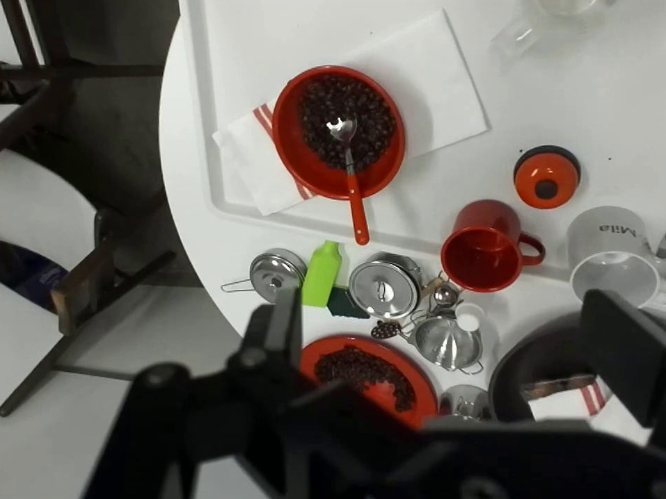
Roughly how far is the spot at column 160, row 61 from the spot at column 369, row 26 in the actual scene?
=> About 122.6 cm, straight-line.
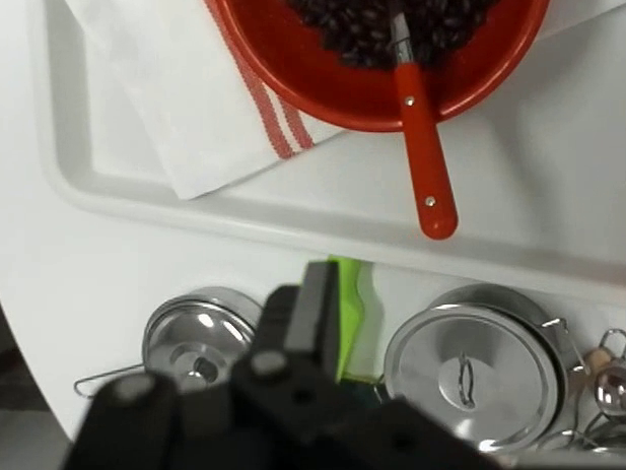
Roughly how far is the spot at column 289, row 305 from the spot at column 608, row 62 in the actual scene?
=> About 28.2 cm, straight-line.
